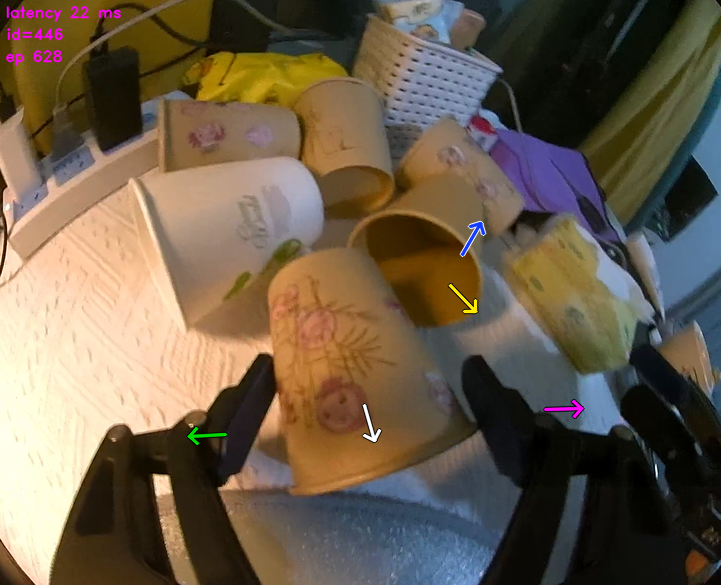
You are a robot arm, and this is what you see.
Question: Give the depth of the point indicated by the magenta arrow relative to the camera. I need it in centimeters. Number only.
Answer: 17.4

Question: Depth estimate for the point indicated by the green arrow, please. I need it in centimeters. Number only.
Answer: 6.4

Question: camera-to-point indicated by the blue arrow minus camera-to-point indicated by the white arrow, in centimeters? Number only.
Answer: 8.5

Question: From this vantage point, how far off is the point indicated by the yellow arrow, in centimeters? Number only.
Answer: 18.8

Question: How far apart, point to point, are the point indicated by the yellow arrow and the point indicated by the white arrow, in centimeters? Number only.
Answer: 14.1

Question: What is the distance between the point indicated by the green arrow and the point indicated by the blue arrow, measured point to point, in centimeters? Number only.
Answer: 16.6

